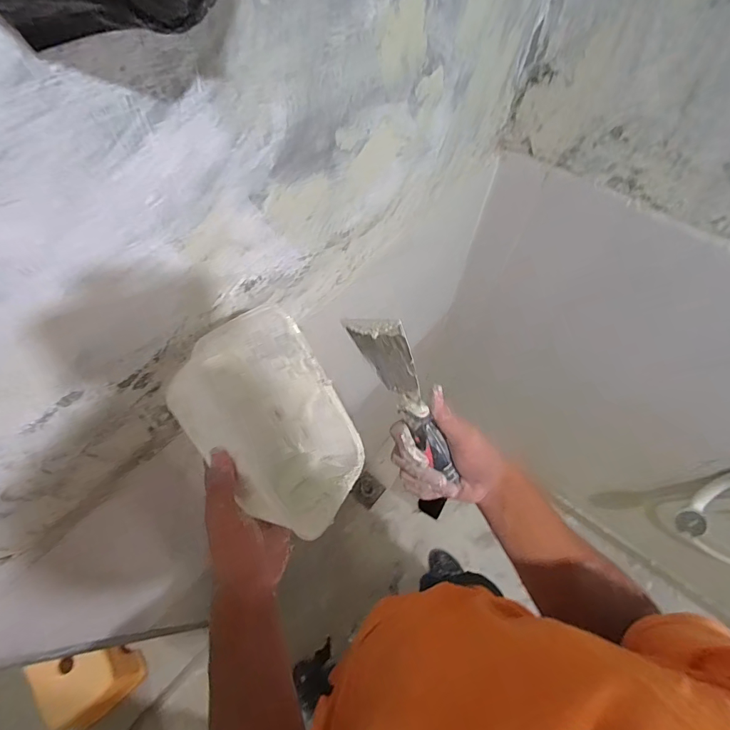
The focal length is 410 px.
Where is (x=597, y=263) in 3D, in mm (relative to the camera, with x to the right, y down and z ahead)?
(474, -207, 830)

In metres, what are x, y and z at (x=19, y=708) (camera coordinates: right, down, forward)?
(-1.209, 1.201, 1.426)

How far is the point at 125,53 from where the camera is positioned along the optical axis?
8.78 inches

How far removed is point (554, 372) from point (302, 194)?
942 mm

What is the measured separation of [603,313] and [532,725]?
0.869 meters

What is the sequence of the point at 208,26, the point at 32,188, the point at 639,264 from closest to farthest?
the point at 32,188 → the point at 208,26 → the point at 639,264

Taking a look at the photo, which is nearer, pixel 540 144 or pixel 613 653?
pixel 613 653

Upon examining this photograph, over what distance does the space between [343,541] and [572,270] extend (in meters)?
1.089

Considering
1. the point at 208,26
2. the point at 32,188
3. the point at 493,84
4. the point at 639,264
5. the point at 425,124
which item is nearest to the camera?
the point at 32,188

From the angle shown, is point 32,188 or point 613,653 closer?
point 32,188

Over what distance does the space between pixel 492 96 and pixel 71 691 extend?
64.76 inches

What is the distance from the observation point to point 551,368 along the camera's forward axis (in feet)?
3.666

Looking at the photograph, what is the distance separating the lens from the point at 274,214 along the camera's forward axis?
386 mm

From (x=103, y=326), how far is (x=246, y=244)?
0.141 m

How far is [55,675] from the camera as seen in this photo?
3.526 ft

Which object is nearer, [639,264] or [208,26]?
[208,26]

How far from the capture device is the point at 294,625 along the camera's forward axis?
4.139 feet

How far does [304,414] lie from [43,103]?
27.9 cm

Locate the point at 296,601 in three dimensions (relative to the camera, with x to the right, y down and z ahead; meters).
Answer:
(-0.217, 0.747, 1.288)

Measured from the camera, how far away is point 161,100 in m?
0.252

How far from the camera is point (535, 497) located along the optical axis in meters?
0.419

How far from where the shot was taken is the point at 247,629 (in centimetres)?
35.2

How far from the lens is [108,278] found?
29.4 centimetres
